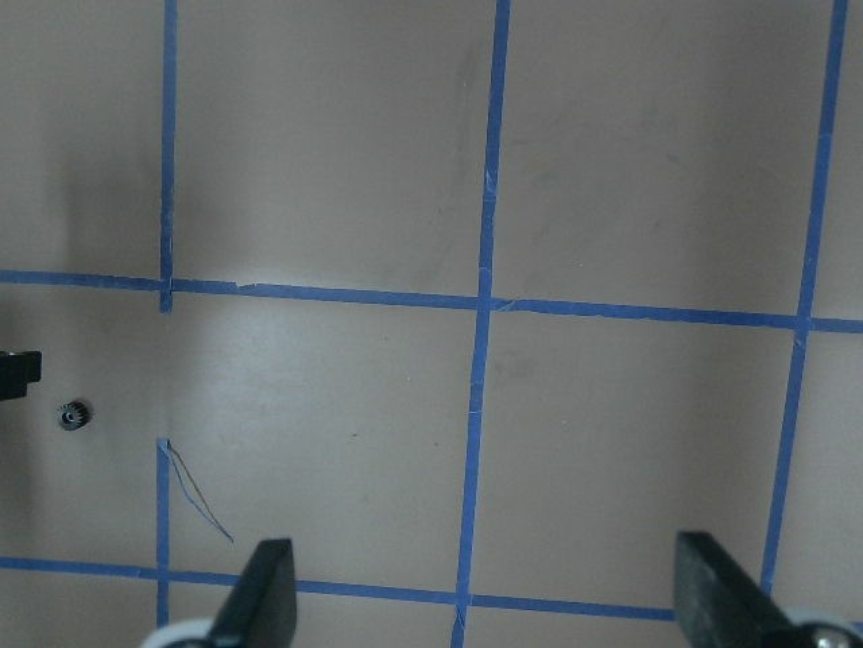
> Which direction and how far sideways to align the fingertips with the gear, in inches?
The left-right offset of the gear with respect to the end effector is 12 in to the left.
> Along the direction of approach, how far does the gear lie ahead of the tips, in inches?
Projected onto the approach axis, the distance from the fingertips to the gear comes to 13 in.
